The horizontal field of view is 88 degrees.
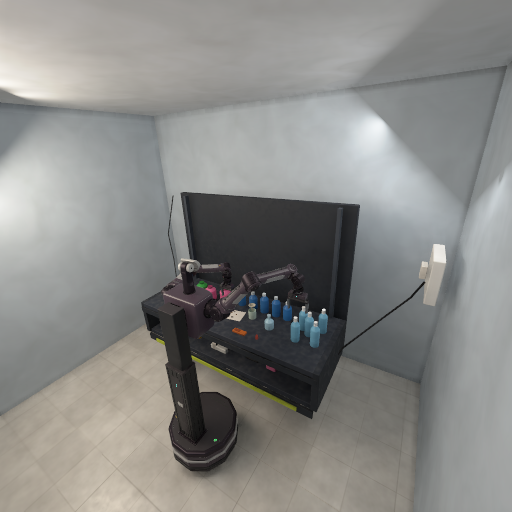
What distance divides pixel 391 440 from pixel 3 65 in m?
3.395

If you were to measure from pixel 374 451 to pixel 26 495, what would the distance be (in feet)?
8.327

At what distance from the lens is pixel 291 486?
1839 millimetres

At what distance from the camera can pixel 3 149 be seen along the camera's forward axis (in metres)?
2.133

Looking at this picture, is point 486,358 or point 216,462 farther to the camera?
point 216,462

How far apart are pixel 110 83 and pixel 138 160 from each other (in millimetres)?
1580

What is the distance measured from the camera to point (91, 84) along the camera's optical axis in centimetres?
164.4

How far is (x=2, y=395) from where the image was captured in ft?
7.900

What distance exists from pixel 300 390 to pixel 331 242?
46.02 inches

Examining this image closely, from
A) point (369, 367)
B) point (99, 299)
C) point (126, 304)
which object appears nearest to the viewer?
point (369, 367)

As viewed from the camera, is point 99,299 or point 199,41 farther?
point 99,299

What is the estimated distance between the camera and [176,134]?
3117mm

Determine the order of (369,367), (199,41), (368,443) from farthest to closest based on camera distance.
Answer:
(369,367) > (368,443) > (199,41)

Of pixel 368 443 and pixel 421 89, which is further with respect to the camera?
pixel 368 443

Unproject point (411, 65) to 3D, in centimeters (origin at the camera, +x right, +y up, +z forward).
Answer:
(89.1, 109.1, 150.7)

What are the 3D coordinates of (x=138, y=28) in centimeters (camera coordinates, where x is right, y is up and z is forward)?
(-41.3, 79.9, 92.3)

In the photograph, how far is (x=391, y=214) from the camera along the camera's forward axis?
2195 mm

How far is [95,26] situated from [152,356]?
2.981 meters

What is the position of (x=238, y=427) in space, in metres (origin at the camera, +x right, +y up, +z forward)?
(-0.149, -1.461, 2.241)

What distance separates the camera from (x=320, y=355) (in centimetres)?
189.1

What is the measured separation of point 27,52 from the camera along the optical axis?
3.601 ft

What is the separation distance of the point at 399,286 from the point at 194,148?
2.605m

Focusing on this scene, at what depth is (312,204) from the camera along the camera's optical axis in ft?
6.854
